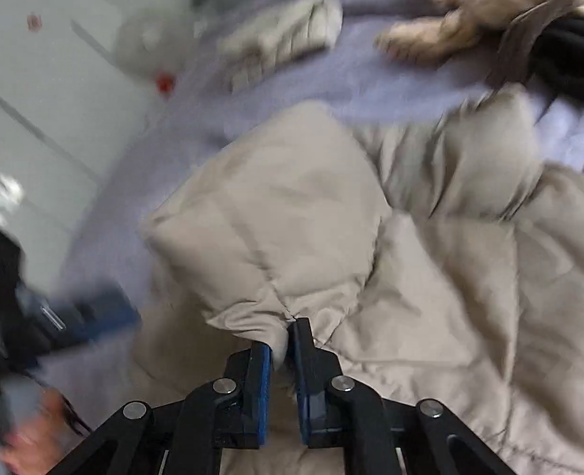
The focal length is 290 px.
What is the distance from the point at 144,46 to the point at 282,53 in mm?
1412

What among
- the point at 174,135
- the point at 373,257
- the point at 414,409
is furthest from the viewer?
the point at 174,135

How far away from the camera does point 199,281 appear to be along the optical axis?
0.374ft

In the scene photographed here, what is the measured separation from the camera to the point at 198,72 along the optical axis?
0.971 m

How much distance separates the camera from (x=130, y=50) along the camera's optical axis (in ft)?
4.352

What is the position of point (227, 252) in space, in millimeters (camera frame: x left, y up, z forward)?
(26, -6, 116)

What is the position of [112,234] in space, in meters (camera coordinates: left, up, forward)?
(0.385, 0.011, 0.544)

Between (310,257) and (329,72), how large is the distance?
43.2cm

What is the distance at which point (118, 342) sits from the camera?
0.312 m

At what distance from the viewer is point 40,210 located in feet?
3.831

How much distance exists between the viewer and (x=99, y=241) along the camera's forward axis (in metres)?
0.577

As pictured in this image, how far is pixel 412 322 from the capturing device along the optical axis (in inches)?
5.51

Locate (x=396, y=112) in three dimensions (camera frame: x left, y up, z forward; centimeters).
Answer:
(-12.3, 14.7, 30.4)

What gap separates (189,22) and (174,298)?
182.6 cm

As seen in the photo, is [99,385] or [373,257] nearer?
[373,257]

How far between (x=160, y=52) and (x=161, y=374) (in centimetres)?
188.0

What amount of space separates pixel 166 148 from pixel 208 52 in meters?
0.662

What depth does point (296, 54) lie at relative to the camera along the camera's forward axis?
53.9 cm

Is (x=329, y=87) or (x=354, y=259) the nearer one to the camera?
(x=354, y=259)

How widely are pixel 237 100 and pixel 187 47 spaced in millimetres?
1361

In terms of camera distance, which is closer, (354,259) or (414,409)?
(414,409)

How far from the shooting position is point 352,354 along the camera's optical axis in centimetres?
13.2

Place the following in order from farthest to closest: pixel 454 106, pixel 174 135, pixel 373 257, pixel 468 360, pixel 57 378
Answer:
pixel 174 135
pixel 57 378
pixel 454 106
pixel 373 257
pixel 468 360
